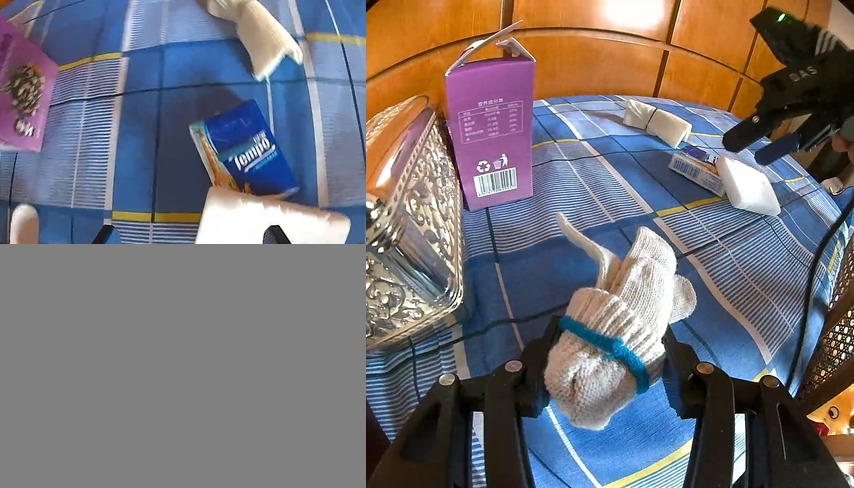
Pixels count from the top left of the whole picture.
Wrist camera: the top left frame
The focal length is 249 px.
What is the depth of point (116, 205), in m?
0.20
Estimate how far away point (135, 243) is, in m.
0.19
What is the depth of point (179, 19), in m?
0.22
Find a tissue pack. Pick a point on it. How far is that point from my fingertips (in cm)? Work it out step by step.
Where the fingertips would meet: pixel (191, 227), depth ≈ 12.9 cm
Tissue pack: pixel (245, 149), depth ≈ 15.9 cm
Forward = object depth − fingertip depth = 15.9 − 12.9 = 3.0 cm
Right of the fingertips ≈ 3.5 cm
Down from the fingertips ≈ -4.3 cm
Straight-line distance = √(forward² + right² + down²) = √(3.0² + 3.5² + (-4.3)²) = 6.3 cm
